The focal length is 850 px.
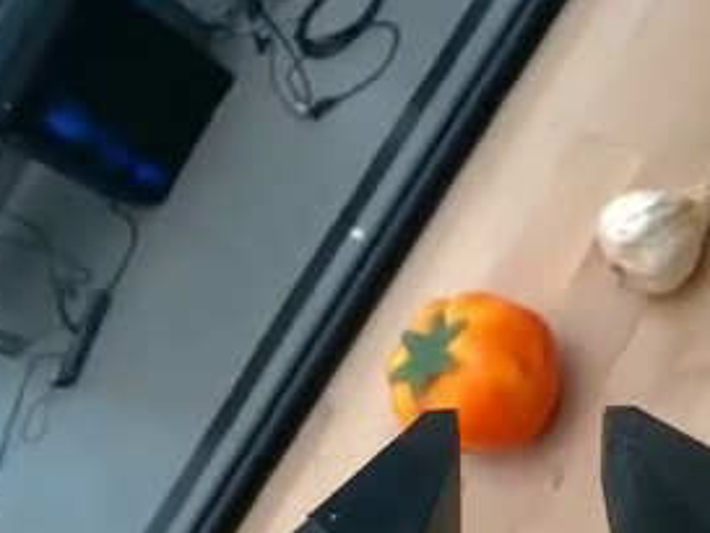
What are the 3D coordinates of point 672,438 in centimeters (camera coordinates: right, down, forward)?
(3.5, 1.9, 8.8)

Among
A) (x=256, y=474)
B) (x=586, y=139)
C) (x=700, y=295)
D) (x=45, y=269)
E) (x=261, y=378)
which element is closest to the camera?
(x=700, y=295)

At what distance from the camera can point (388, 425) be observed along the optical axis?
1.522ft

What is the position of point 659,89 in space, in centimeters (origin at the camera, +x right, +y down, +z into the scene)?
(16.1, -9.4, 43.5)

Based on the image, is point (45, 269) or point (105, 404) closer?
point (105, 404)

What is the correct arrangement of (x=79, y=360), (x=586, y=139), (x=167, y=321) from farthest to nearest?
(x=79, y=360) → (x=167, y=321) → (x=586, y=139)

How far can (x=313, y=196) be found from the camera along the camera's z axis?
207.4cm

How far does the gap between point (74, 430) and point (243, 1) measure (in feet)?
4.590

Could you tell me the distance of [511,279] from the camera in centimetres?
44.9

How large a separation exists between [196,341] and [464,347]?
6.048 feet

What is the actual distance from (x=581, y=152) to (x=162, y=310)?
6.469ft

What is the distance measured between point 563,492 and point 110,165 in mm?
2250

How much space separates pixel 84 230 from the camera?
2803 millimetres

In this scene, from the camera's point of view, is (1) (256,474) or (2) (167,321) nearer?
(1) (256,474)

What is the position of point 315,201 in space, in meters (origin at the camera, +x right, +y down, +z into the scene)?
(-0.087, -0.154, 2.056)

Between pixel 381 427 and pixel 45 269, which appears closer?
pixel 381 427

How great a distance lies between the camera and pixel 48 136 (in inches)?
92.41

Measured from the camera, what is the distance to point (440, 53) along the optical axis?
1975mm

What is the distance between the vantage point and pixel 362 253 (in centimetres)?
51.6

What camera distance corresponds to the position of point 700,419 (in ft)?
1.133

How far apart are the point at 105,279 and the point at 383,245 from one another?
2215 millimetres

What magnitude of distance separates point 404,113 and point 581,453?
165.8 cm

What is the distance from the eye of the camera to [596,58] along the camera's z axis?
47.4cm
